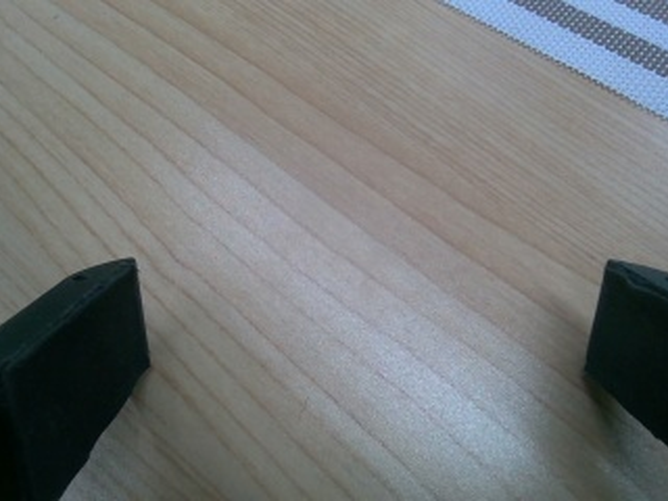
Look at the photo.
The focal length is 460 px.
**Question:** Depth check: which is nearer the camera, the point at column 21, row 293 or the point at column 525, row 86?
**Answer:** The point at column 21, row 293.

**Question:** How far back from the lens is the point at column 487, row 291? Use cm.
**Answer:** 10.5 centimeters.

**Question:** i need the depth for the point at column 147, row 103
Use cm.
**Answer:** 12.7 centimeters.

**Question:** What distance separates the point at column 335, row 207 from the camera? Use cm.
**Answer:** 11.4 centimeters.

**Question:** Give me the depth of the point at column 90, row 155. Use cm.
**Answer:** 11.9 centimeters.

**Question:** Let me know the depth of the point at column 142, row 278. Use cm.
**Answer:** 10.5 centimeters.

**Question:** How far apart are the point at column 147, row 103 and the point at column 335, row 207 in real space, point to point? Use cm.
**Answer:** 6.3 centimeters.

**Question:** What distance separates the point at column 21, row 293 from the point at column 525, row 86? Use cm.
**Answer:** 14.3 centimeters.

